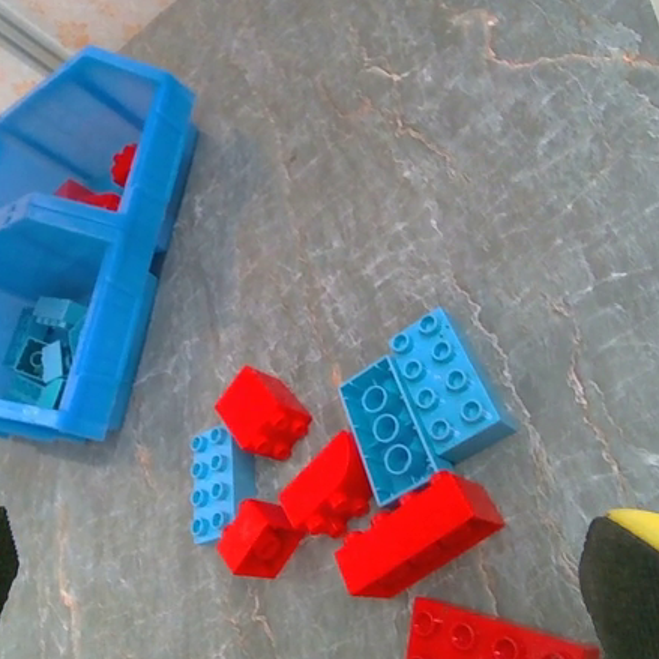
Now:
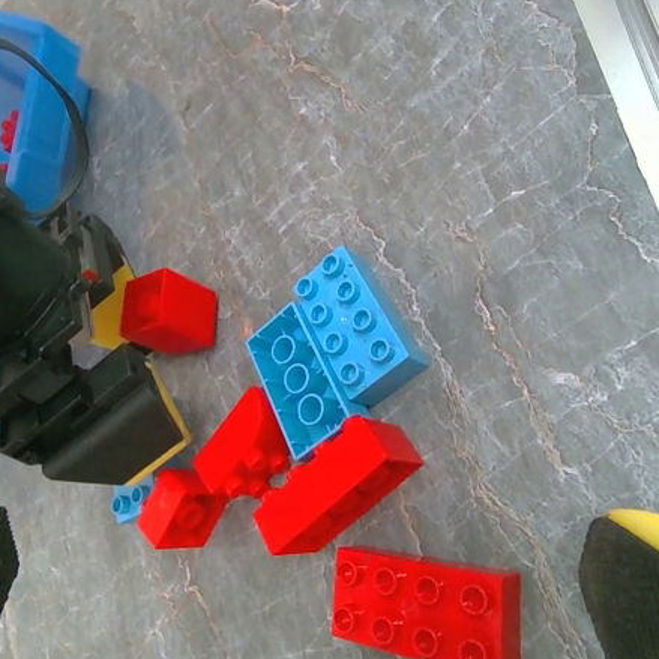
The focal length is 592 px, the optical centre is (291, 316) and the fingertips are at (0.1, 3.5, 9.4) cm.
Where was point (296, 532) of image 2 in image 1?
[375, 576]
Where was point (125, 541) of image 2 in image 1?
[196, 563]
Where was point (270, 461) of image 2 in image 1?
[352, 504]
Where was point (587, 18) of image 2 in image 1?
out of view
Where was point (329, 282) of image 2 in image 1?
[425, 341]
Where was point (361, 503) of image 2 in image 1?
[439, 556]
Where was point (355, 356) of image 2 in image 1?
[446, 414]
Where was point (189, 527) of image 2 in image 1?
[264, 558]
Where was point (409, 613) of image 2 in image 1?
out of view
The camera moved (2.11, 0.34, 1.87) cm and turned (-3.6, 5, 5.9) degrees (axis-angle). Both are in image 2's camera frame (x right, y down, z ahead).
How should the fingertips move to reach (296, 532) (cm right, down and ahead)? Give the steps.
Match in image 1: (375, 576)
Lens distortion: small
Corrected for the turn = (375, 576) rotated by (3.6, -5, -5.9) degrees = (345, 523)
Shift in x = 345 - 296 = 49 px
Pixels from centre = 345 - 291 = 54 px
Depth = (focal length × move right - pixels from centre × move ahead) / shift = (592 × 2.11 - 54 × 1.87) / 49 = (1249.12 - 100.98) / 49 = 1148.14 / 49 = 23.4 cm
Right of the camera = (x - centre x) × depth / focal length = (296 - 291) × 23.4 / 592 = 0.2 cm
Down from the camera = (y - centre y) × depth / focal length = (532 - 316) × 23.4 / 592 = 8.5 cm
From the fingertips = (right, down, depth) - fingertips = (0.2, 8.5, 23.4) - (0.1, 3.5, 9.4) = (0.1, 5.0, 14.0) cm
If I closed now, would that point be between the fingertips? no
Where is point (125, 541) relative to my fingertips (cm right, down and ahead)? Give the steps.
Match in image 1: (196, 563)
Lens distortion: small
Corrected for the turn = (196, 563) rotated by (3.6, -5, -5.9) degrees = (169, 535)
Shift in x = 169 - 125 = 44 px
Pixels from centre = 169 - 291 = -122 px
Depth = (focal length × move right - pixels from centre × move ahead) / shift = (592 × 2.11 - (-122) × 1.87) / 44 = (1249.12 - (-228.14)) / 44 = 1477.26 / 44 = 33.6 cm
Right of the camera = (x - centre x) × depth / focal length = (125 - 291) × 33.6 / 592 = -9.4 cm
Down from the camera = (y - centre y) × depth / focal length = (541 - 316) × 33.6 / 592 = 12.8 cm
From the fingertips = (right, down, depth) - fingertips = (-9.4, 12.8, 33.6) - (0.1, 3.5, 9.4) = (-9.5, 9.3, 24.2) cm
If I closed now, would that point be between the fingertips? no
